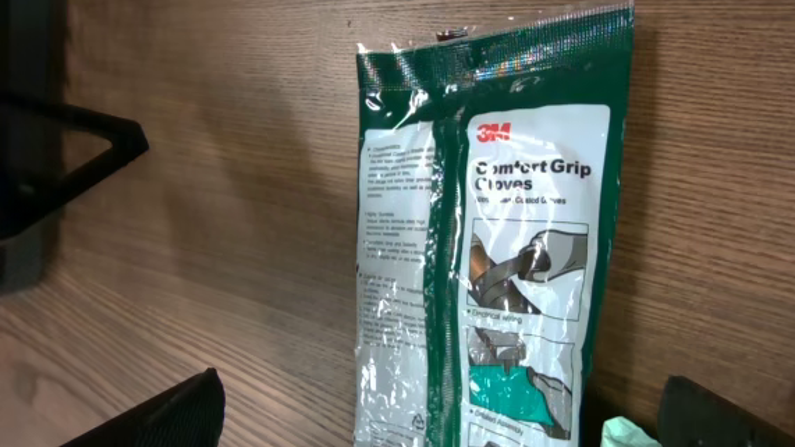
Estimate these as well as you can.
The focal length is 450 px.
shift to point the gripper at the packet @ (493,106) = 0.02 m to the right and 0.04 m up
the packet @ (493,106) depth from viewpoint = 0.20 m
